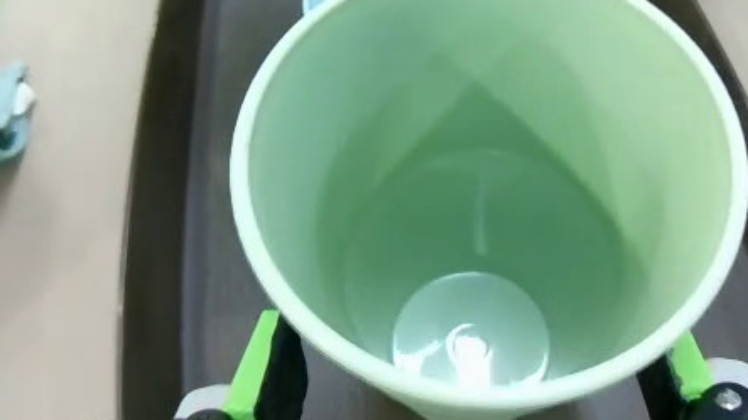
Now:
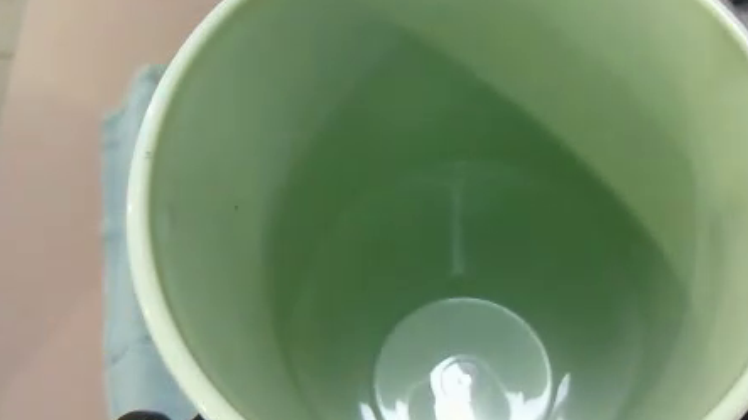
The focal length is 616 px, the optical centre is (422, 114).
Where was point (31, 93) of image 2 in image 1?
out of view
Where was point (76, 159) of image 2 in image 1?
[88, 13]
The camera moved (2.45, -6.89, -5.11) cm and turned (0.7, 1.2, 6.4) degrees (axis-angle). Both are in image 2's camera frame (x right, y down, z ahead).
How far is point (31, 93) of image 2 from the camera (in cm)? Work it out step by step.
Match in image 1: out of view, so can't triangulate
Estimated depth ≈ 44.3 cm
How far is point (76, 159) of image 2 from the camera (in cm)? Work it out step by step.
Match in image 1: (88, 13)
Lens distortion: too large to triangulate
Estimated depth ≈ 40.0 cm
